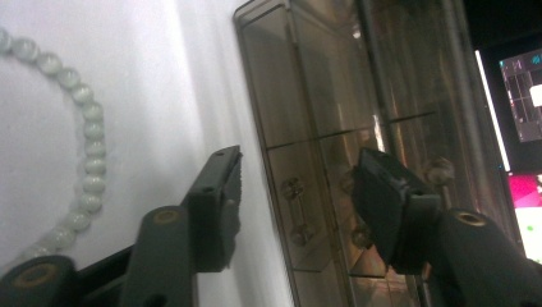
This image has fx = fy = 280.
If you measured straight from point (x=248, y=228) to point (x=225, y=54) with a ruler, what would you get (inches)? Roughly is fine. My estimate is 4 in.
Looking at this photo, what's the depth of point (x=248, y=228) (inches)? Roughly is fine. I'd estimate 6 in.
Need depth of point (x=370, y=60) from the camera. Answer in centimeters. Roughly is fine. Its depth is about 12 cm.
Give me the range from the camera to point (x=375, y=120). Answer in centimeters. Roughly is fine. Roughly 12 cm from the viewpoint.
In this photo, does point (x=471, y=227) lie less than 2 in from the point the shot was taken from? No
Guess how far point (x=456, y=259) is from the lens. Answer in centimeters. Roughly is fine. I'd estimate 6 cm.
